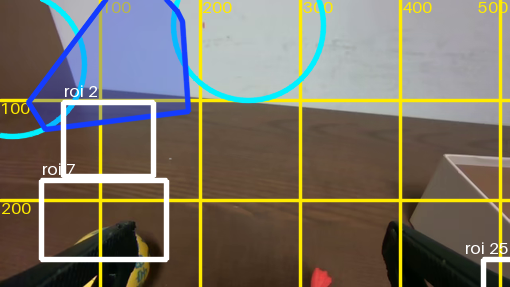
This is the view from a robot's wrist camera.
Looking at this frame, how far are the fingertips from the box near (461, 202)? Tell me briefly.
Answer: Approximately 239mm.
